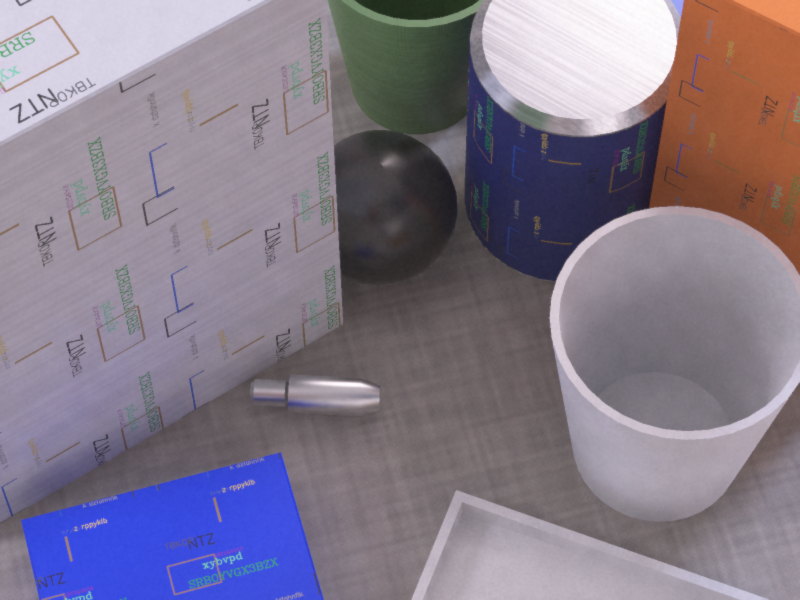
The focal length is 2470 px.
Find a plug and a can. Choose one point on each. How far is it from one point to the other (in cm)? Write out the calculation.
Plug: at (318, 394), depth: about 88.1 cm
Can: at (563, 121), depth: about 82.2 cm
Difference across the image: about 12.5 cm
Depth difference = 88.1 - 82.2 = 5.9 cm
Total distance = sqrt(difference across the image^2 + depth difference^2) = sqrt(12.5^2 + 5.9^2) = 13.8 cm
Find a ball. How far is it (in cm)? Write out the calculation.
Position in the image: (391, 207)
Edge pixels: (393, 131), (401, 281)
Size in the image = sqrt((401 - 393)^2 + (281 - 131)^2) = 150 px
Real size: about 5.4 cm
Depth = focal length * real size / size in the image = 2470 * 5.4 / 150 = 88.9 cm
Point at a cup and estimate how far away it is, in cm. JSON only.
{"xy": [673, 355], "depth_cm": 88.5}
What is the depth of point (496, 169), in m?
0.865
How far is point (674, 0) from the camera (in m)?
0.927
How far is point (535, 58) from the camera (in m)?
0.833
